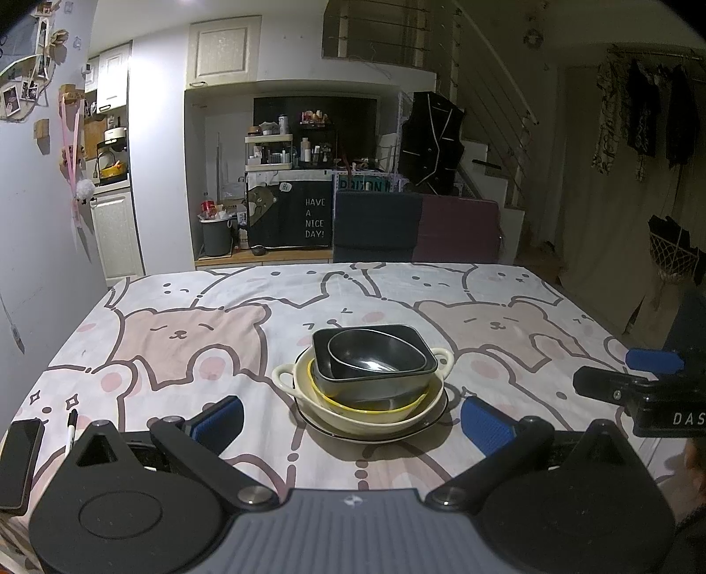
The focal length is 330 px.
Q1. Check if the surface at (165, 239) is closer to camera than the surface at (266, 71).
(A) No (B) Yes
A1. A

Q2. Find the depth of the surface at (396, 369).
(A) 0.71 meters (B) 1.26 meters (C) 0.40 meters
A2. C

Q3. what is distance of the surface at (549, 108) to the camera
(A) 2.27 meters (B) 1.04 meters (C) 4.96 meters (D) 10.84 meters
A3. A

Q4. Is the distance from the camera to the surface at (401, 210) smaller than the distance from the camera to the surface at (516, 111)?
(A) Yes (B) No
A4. A

